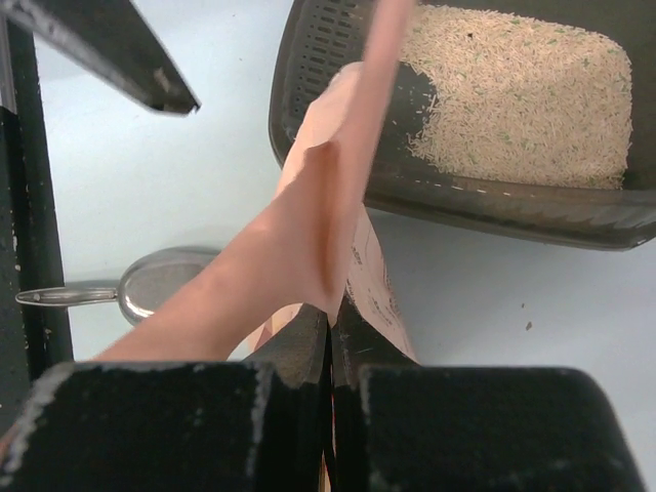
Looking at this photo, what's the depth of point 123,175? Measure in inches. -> I'd say 16.0 in.
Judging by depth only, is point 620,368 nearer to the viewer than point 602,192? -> no
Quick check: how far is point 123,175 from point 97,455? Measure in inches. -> 17.1 in or so.
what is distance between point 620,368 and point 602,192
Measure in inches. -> Best guess: 7.3 in.
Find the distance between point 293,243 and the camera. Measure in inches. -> The depth is 3.8 in.
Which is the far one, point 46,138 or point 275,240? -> That would be point 46,138.
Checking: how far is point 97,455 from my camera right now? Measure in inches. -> 1.2 in or so.
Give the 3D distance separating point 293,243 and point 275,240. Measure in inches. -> Somewhere around 0.2 in.
